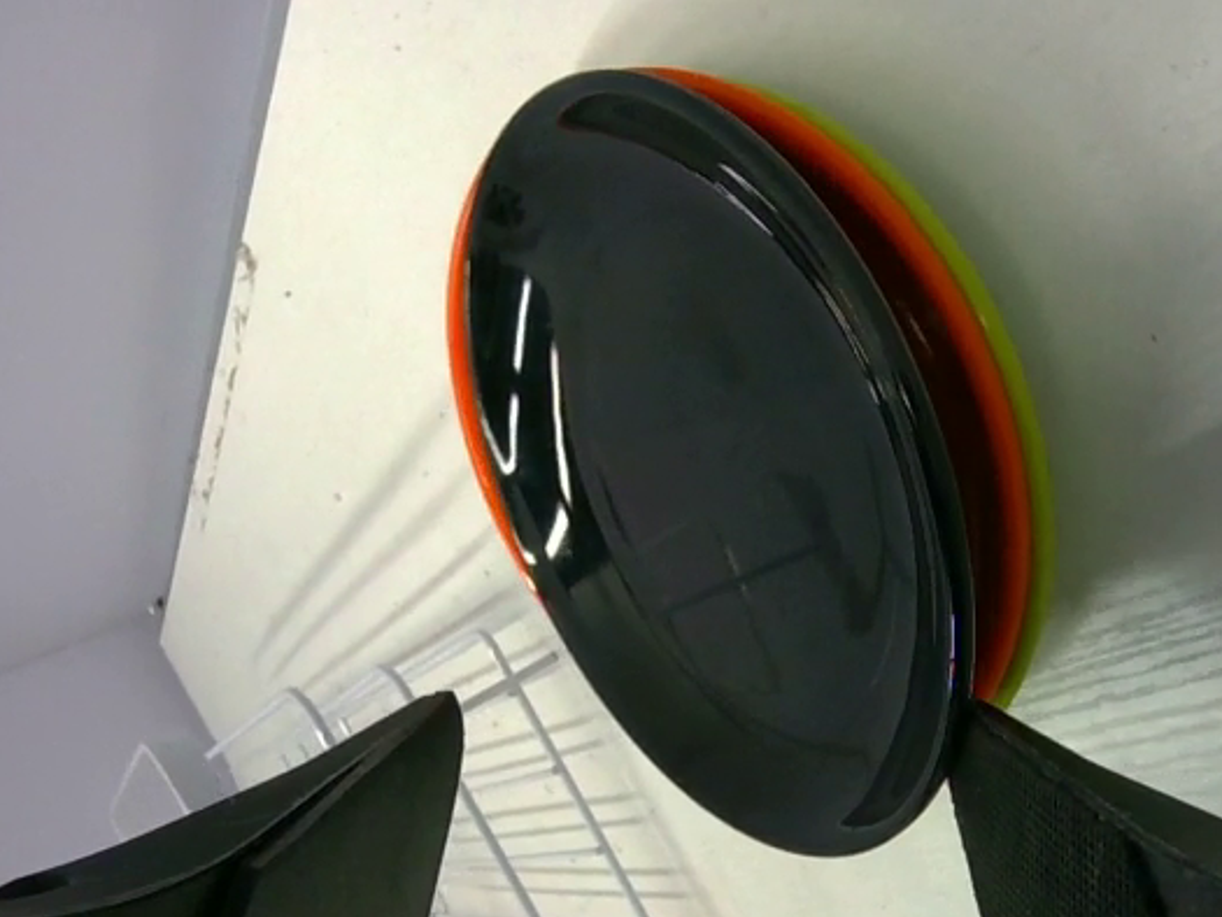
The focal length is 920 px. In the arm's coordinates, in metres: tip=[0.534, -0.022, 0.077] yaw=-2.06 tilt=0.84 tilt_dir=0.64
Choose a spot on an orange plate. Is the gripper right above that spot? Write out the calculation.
Orange plate: at (927, 299)
Going straight down, the gripper lands at: (821, 596)
Error right in the image ~ 0.014 m
Error up in the image ~ 0.056 m
Image right, in the arm's axes = (cos(yaw), sin(yaw)) = (cos(-2.06), sin(-2.06)) = (-0.470, -0.883)
Image up, in the arm's axes = (-sin(yaw), cos(yaw)) = (0.883, -0.470)
Move = error right * image right + error up * image up = 0.014 * (-0.470, -0.883) + 0.056 * (0.883, -0.470) = (0.043, -0.039) m
Goal = tip + move = (0.534, -0.022) + (0.043, -0.039) = (0.577, -0.061) m
Length of the move = sqrt(0.043**2 + (-0.039)**2) = 0.058 m
Lined up (within 0.02 m)? 0.058 >= 0.02, so no
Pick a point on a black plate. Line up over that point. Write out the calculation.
Black plate: at (720, 466)
Going straight down, the gripper lands at: (821, 596)
Error right in the image ~ -0.028 m
Error up in the image ~ 0.016 m
Image right, in the arm's axes = (cos(yaw), sin(yaw)) = (cos(-2.06), sin(-2.06)) = (-0.470, -0.883)
Image up, in the arm's axes = (-sin(yaw), cos(yaw)) = (0.883, -0.470)
Move = error right * image right + error up * image up = -0.028 * (-0.470, -0.883) + 0.016 * (0.883, -0.470) = (0.027, 0.017) m
Goal = tip + move = (0.534, -0.022) + (0.027, 0.017) = (0.561, -0.005) m
Length of the move = sqrt(0.027**2 + 0.017**2) = 0.032 m
Lined up to begin with (within 0.02 m)? 0.032 >= 0.02, so no
